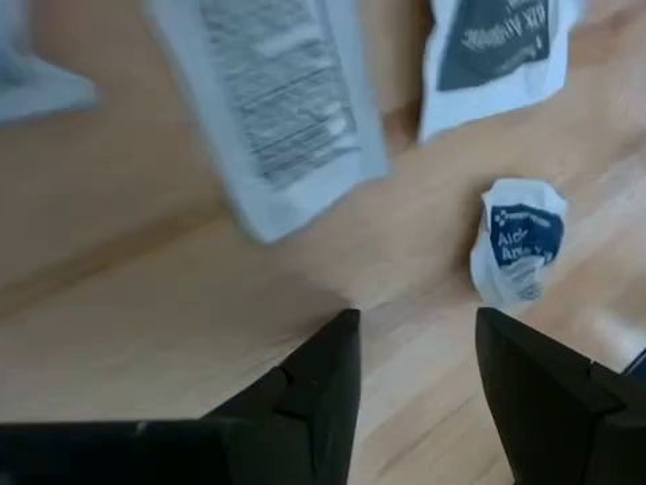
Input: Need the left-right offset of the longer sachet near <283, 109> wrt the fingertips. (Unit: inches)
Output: Left: 1 in.
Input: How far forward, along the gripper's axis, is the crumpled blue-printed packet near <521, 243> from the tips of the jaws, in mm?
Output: 25 mm.
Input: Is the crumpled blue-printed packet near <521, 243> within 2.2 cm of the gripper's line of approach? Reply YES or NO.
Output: NO.
